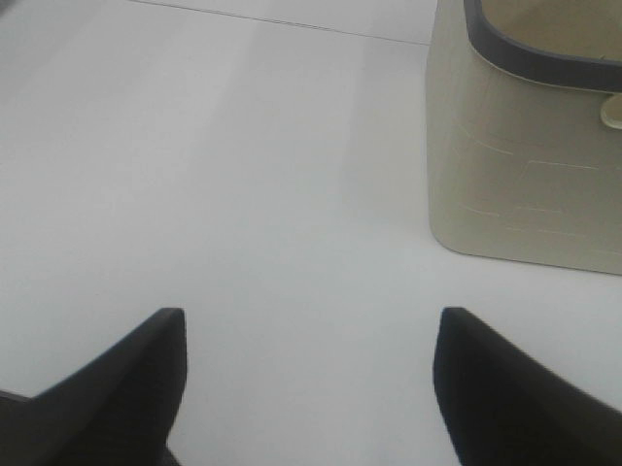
Query: From where this photo was taken, how far away is the white table at (243, 165)?
Result: 50.8 centimeters
